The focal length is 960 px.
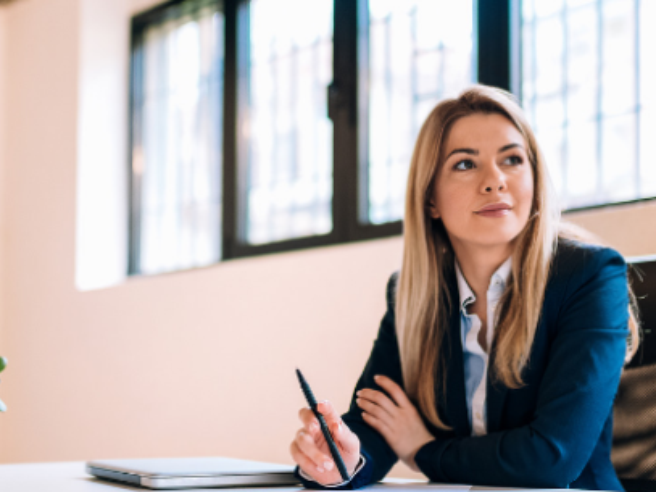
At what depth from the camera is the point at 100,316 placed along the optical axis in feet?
13.6

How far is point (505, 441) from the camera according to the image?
1315mm

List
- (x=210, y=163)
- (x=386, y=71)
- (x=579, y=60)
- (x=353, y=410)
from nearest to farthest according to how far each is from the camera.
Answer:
(x=353, y=410) → (x=579, y=60) → (x=386, y=71) → (x=210, y=163)

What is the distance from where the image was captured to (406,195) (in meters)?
1.74

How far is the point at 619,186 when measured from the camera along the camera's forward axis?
8.57 feet

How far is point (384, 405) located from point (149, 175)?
309 cm

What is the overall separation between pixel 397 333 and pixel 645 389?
0.42m

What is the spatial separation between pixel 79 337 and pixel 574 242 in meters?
3.10

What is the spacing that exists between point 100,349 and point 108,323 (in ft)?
0.41

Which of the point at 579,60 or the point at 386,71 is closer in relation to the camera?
the point at 579,60

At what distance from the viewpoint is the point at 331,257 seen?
319 centimetres

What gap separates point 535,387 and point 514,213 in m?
0.29

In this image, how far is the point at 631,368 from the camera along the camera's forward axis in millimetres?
1506

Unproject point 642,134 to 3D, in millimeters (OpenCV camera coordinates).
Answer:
(845, -299, 2562)

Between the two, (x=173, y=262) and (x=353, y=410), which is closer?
(x=353, y=410)

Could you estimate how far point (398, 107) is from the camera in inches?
129

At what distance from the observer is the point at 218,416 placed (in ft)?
11.6

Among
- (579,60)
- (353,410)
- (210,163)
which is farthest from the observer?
(210,163)

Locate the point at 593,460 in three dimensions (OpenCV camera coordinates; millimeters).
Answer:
(394, 317, 1411)

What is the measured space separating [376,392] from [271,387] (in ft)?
6.18

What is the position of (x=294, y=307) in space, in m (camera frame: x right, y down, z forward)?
(-0.12, 0.21, 3.31)

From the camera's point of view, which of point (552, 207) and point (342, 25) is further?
point (342, 25)

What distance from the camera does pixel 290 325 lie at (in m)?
3.32
